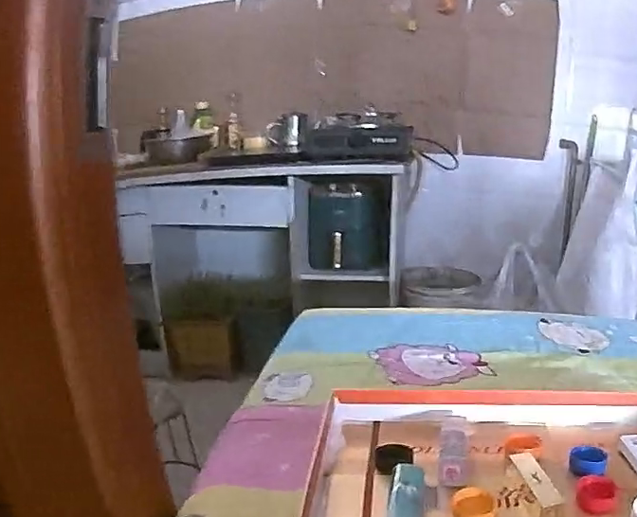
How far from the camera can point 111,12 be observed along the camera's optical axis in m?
0.317

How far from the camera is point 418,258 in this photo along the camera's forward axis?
2268 mm

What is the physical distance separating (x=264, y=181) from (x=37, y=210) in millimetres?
1593

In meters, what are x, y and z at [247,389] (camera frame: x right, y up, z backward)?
(-0.248, -0.436, -1.958)

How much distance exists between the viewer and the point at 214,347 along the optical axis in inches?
79.53

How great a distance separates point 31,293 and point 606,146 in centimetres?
221.4

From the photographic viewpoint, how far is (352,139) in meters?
1.745

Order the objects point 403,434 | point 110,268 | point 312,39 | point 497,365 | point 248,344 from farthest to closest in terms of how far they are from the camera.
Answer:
point 312,39 → point 248,344 → point 497,365 → point 403,434 → point 110,268

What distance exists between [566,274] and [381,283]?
0.604 metres

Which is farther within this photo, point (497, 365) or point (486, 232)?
point (486, 232)

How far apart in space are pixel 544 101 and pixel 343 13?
84.6 centimetres

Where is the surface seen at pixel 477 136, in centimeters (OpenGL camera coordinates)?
(57.8, 48.4, -215.6)

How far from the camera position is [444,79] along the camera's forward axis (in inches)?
84.16

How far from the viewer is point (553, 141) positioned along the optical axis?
210.0cm

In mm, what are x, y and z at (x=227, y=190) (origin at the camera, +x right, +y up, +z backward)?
(-296, 223, -1850)

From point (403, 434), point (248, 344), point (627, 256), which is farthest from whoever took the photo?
point (248, 344)

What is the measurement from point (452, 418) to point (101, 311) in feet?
0.936

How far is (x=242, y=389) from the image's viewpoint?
1.962m

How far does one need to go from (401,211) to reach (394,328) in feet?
4.068

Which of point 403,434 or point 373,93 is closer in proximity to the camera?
point 403,434

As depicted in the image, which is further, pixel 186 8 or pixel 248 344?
pixel 186 8

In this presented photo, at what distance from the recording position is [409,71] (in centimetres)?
215.9

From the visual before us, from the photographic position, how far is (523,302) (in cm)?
141.7
